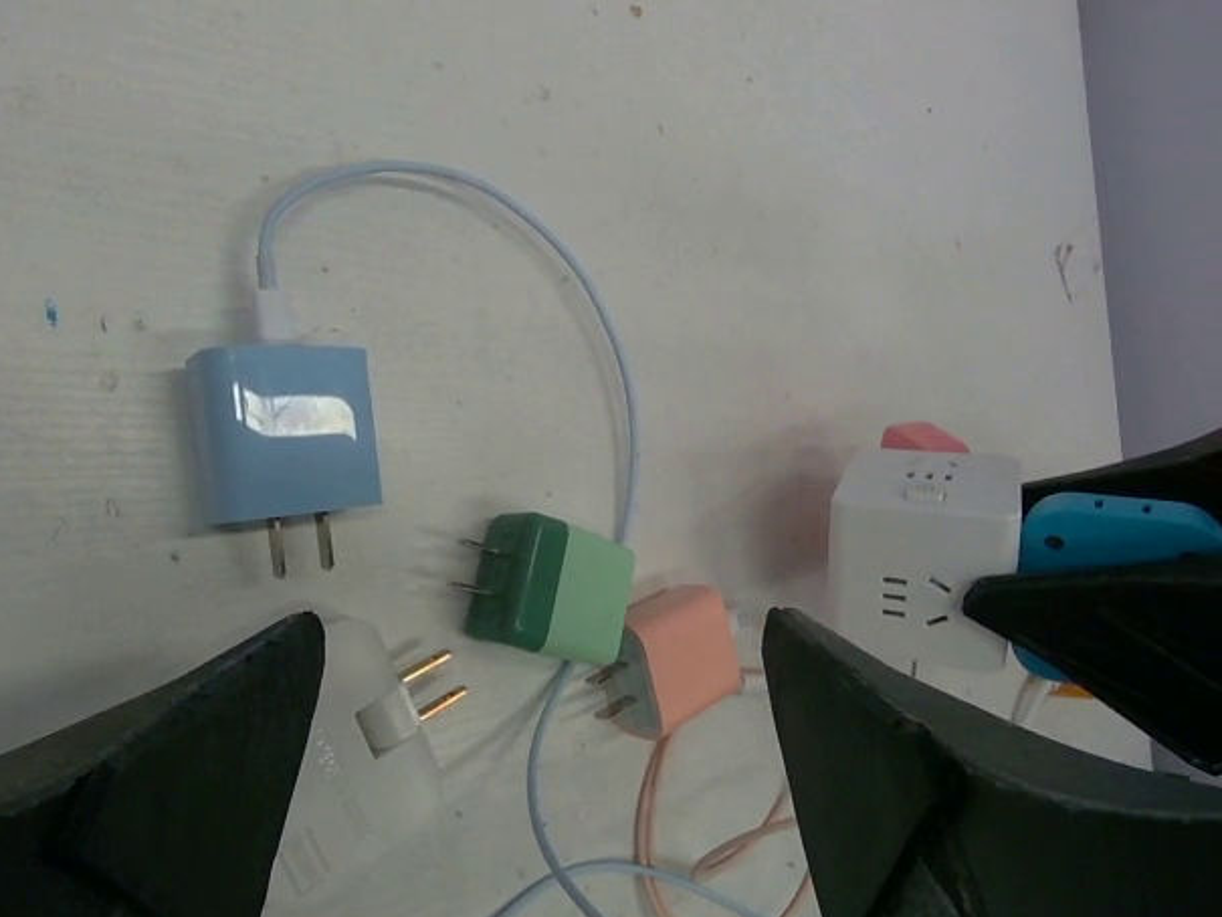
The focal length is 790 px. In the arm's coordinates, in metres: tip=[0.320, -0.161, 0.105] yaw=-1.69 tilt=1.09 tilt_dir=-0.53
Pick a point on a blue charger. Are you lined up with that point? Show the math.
Blue charger: at (281, 413)
Going straight down, the gripper lands at: (348, 605)
Error right in the picture ≈ -0.029 m
Error up in the picture ≈ 0.048 m
Picture right, in the arm's axes = (cos(yaw), sin(yaw)) = (cos(-1.69), sin(-1.69)) = (-0.119, -0.993)
Picture up, in the arm's axes = (-sin(yaw), cos(yaw)) = (0.993, -0.119)
Move = error right × picture right + error up × picture up = -0.029 × (-0.119, -0.993) + 0.048 × (0.993, -0.119) = (0.051, 0.023) m
Goal = tip + move = (0.320, -0.161) + (0.051, 0.023) = (0.371, -0.138) m
Length of the move = √(0.051² + 0.023²) = 0.056 m
Lined up (within 0.02 m)? 0.056 ≥ 0.02, so no
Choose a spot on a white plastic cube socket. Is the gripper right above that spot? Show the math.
White plastic cube socket: at (924, 520)
Going straight down, the gripper lands at: (348, 605)
Error right in the picture ≈ 0.158 m
Error up in the picture ≈ 0.027 m
Picture right, in the arm's axes = (cos(yaw), sin(yaw)) = (cos(-1.69), sin(-1.69)) = (-0.119, -0.993)
Picture up, in the arm's axes = (-sin(yaw), cos(yaw)) = (0.993, -0.119)
Move = error right × picture right + error up × picture up = 0.158 × (-0.119, -0.993) + 0.027 × (0.993, -0.119) = (0.008, -0.160) m
Goal = tip + move = (0.320, -0.161) + (0.008, -0.160) = (0.328, -0.321) m
Length of the move = √(0.008² + (-0.160)²) = 0.160 m
Lined up (within 0.02 m)? 0.160 ≥ 0.02, so no
